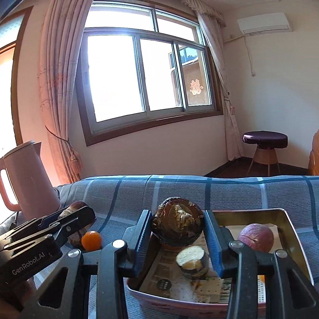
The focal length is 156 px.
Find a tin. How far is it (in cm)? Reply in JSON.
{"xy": [298, 242], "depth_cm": 13.1}
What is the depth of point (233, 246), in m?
0.07
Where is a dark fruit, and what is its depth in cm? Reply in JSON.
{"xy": [177, 221], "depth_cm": 10.5}
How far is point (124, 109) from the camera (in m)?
1.24
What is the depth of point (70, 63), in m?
0.65
